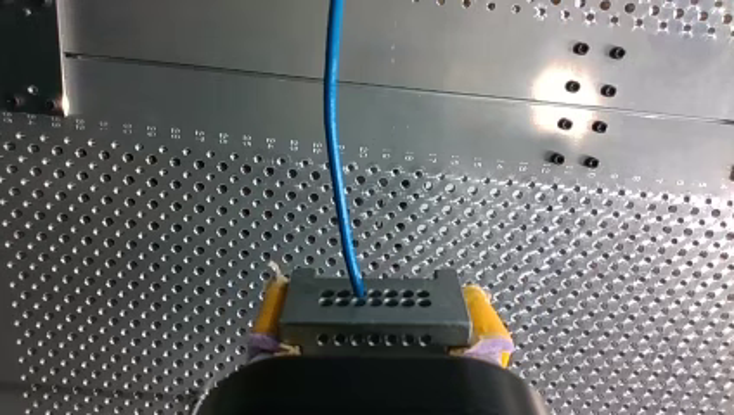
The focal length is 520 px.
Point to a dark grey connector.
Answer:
(373, 325)

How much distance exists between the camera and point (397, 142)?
1.462 ft

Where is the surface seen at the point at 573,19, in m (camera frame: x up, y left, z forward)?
(0.161, -0.163, 0.416)

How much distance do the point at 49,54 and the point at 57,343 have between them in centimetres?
26.8

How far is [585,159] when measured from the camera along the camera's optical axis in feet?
1.481

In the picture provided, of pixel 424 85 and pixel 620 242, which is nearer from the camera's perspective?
pixel 424 85

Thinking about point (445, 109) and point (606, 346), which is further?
point (606, 346)

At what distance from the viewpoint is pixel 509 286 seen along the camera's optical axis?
0.491m

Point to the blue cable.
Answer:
(336,156)

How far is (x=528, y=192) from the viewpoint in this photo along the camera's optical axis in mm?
460

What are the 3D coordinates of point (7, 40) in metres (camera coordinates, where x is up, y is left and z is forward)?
(0.145, 0.288, 0.414)

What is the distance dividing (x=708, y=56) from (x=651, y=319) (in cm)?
24.1

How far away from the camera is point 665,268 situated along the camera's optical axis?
1.589 feet

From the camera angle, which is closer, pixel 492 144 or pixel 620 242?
pixel 492 144

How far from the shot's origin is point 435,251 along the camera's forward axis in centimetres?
47.7

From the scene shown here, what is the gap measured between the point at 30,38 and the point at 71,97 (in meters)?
0.052

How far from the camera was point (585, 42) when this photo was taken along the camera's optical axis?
42.2 cm

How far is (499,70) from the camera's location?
42.8 centimetres

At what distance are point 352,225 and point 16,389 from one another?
377 mm
